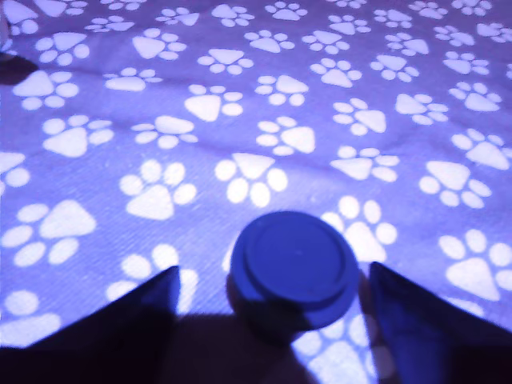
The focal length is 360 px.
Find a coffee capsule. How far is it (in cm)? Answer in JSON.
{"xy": [293, 267], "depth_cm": 9.7}
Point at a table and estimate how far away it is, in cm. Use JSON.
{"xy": [240, 119], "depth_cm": 19.6}
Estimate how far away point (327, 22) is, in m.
0.282
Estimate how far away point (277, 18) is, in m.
0.277
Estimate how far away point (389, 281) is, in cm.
11.0
